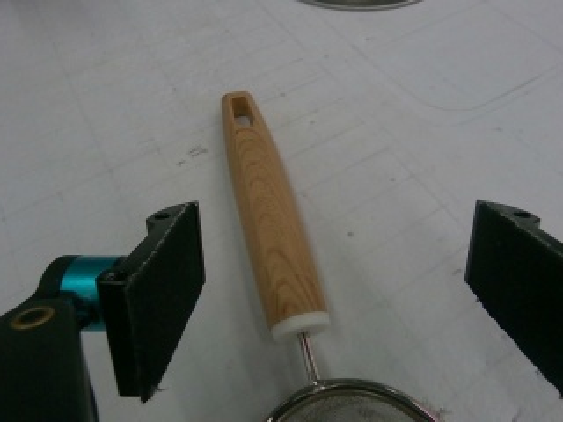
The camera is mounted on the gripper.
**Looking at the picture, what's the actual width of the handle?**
approx. 0.022m

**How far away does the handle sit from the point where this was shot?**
approx. 0.127m

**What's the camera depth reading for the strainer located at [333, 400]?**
approx. 0.122m

